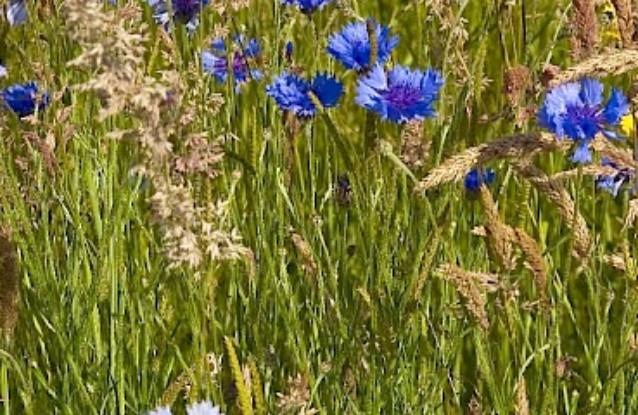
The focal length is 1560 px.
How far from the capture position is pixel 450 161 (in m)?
1.52

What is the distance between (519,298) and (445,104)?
15.8 inches

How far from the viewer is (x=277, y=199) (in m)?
2.06

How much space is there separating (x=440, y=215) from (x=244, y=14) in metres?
0.77

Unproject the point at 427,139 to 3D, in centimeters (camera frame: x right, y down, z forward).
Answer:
(15, -10, 223)

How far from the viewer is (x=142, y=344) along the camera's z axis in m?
2.02

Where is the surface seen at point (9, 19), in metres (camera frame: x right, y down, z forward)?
(-0.46, -0.28, 2.31)

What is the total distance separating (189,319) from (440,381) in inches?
12.2

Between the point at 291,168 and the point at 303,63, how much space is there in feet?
1.78

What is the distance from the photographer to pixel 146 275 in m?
2.06

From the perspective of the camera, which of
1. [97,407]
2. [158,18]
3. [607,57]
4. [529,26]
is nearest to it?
[607,57]

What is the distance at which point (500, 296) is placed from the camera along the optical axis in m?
1.76

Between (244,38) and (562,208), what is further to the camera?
(244,38)

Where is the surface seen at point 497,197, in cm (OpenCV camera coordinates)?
(25, -1, 219)

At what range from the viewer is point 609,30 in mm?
2865

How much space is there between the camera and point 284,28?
2.33m

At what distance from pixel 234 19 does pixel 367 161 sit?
507 mm

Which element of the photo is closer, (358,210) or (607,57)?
(607,57)

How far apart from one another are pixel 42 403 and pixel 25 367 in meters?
0.11

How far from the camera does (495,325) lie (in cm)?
195

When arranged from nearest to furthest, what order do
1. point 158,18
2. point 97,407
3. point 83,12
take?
point 83,12, point 97,407, point 158,18

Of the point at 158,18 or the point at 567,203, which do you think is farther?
the point at 158,18

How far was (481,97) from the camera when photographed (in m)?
2.09
